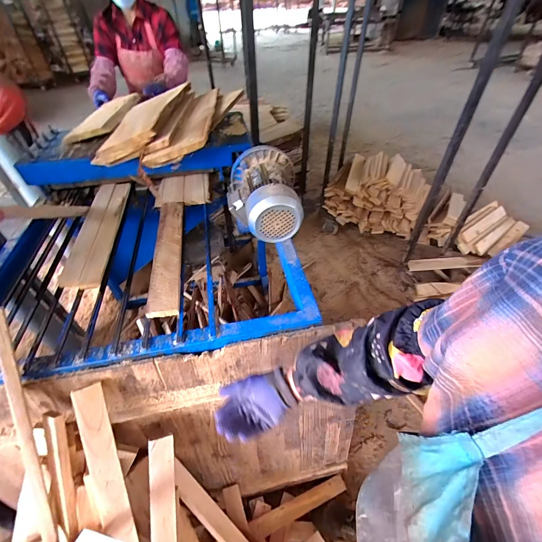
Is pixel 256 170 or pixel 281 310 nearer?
pixel 256 170

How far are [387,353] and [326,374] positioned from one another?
0.108 meters

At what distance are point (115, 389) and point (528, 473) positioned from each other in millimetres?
694

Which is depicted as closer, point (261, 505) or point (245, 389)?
point (245, 389)

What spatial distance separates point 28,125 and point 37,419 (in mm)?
1382

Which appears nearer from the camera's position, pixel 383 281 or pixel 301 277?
pixel 301 277

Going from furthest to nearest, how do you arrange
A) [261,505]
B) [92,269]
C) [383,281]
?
[383,281] → [261,505] → [92,269]

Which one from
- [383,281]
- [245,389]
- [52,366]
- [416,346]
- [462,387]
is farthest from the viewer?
[383,281]

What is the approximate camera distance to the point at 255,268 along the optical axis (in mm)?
1799

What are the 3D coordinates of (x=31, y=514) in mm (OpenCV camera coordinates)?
(-514, 522, 608)

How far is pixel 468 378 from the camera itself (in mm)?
223

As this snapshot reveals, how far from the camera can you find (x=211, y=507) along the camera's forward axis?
792mm

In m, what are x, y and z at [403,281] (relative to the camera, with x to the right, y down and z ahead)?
(0.779, 0.065, 1.668)

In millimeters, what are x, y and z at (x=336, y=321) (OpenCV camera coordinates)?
(373, 287, 1614)

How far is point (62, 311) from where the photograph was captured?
1340 millimetres

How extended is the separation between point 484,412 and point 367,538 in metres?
0.611

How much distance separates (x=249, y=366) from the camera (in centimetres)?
67.5

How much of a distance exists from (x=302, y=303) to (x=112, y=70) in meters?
1.590

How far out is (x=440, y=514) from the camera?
0.199 metres

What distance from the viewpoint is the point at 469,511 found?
173 millimetres

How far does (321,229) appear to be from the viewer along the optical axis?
2217 mm

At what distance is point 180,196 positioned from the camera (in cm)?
107.4

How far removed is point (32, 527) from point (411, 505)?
2.682 feet
